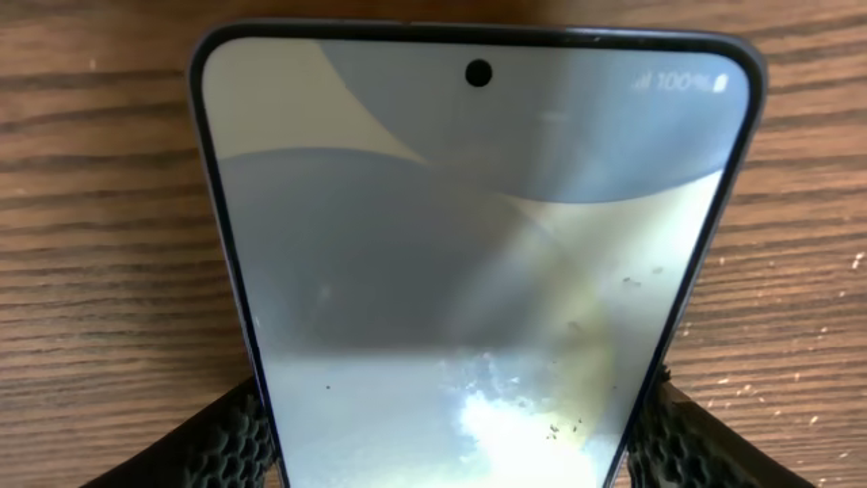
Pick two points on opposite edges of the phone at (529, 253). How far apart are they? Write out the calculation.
True span ≈ 7.7 cm
Endpoints: (225, 253), (705, 253)
Span in the image = 705 − 225 = 480 px
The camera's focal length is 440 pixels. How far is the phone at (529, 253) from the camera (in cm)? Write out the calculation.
Distance from the camera = focal length × true span ÷ span in the image = 440 × 7.7 ÷ 480 = 7.1 cm
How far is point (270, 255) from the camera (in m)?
0.07
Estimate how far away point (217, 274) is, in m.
0.08
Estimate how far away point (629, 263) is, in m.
0.07
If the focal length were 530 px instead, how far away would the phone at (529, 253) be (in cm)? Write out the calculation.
Distance from the camera = focal length × true span ÷ span in the image = 530 × 7.7 ÷ 480 = 8.5 cm
